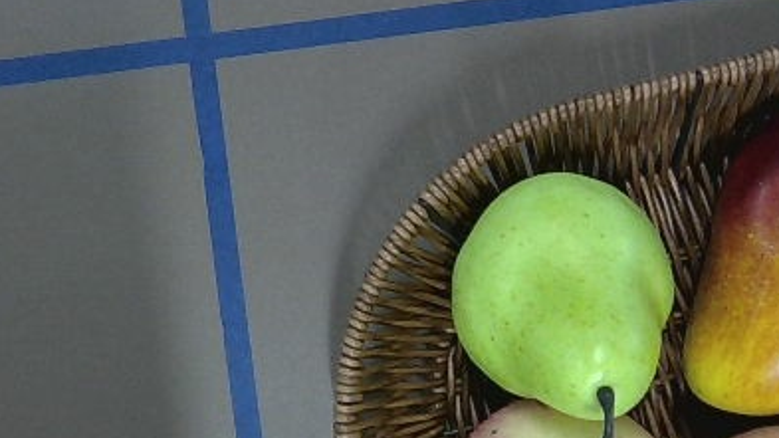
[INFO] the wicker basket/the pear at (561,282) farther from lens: the wicker basket
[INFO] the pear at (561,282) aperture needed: 7.0 cm
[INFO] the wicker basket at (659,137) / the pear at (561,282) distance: 8.5 cm
